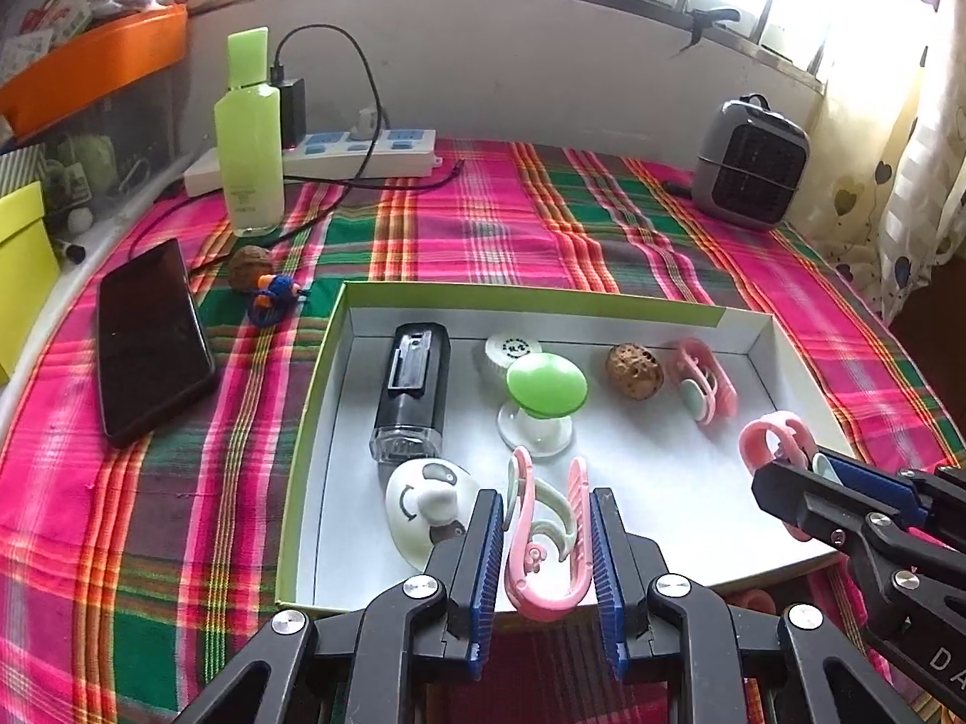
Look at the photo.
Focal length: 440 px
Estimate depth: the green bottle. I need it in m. 0.204 m
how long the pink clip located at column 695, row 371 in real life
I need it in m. 0.046 m
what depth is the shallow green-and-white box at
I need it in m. 0.193 m
